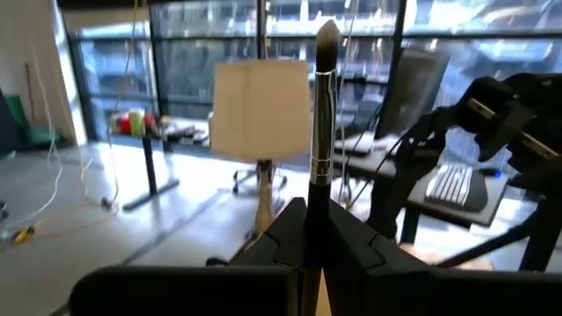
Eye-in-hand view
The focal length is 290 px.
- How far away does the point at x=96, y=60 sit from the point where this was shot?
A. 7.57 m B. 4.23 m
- B. 4.23 m
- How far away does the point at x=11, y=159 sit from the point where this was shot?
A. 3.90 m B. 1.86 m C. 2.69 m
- A. 3.90 m
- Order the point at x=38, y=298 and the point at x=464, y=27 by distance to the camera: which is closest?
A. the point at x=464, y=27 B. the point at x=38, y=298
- B. the point at x=38, y=298
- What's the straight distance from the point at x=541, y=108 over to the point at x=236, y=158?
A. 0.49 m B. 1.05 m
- A. 0.49 m
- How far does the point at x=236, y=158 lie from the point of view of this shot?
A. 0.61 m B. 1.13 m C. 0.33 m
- A. 0.61 m
